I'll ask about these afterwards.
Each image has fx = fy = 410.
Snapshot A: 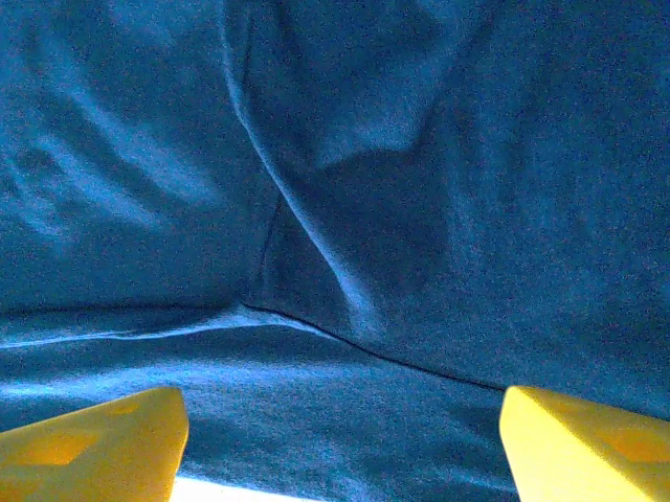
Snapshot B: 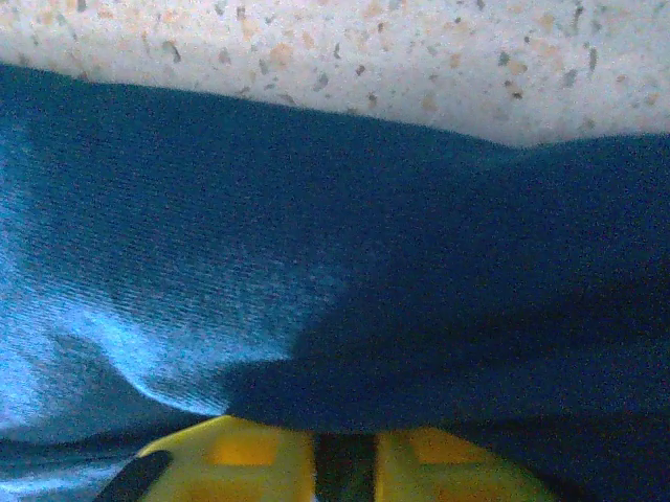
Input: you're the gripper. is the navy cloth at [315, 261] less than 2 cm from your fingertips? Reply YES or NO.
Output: NO
